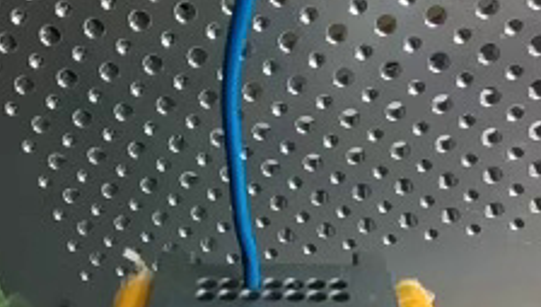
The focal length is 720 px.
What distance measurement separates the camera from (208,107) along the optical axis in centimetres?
32.7

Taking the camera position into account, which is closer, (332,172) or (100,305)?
(332,172)

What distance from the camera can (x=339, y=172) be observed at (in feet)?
1.133

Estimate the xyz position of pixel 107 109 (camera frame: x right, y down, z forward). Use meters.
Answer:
(-0.074, -0.020, 0.330)

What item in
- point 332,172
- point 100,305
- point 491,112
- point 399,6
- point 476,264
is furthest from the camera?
point 100,305

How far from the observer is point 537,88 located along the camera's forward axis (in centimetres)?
31.8

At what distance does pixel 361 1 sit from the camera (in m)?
0.301

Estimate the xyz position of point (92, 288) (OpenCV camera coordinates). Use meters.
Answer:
(-0.096, 0.073, 0.387)

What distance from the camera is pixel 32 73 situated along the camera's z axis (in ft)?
1.060

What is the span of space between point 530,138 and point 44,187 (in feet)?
0.751

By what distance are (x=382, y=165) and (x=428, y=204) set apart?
0.105ft

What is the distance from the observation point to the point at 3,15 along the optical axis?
31.0 centimetres

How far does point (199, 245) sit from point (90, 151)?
7.2 centimetres

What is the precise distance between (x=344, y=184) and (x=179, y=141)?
0.263ft

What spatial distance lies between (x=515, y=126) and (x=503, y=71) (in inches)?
1.11

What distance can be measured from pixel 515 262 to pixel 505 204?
0.036 metres

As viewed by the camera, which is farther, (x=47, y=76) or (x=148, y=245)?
(x=148, y=245)

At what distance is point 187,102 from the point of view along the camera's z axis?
12.83 inches

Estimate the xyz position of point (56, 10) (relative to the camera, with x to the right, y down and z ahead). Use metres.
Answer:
(-0.090, -0.059, 0.308)

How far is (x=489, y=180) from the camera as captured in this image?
340 millimetres

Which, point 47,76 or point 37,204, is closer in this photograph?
point 47,76

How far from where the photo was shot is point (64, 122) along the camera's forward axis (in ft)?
1.098

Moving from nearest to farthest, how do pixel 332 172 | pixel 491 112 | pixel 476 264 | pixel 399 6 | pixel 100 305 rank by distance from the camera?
pixel 399 6 < pixel 491 112 < pixel 332 172 < pixel 476 264 < pixel 100 305
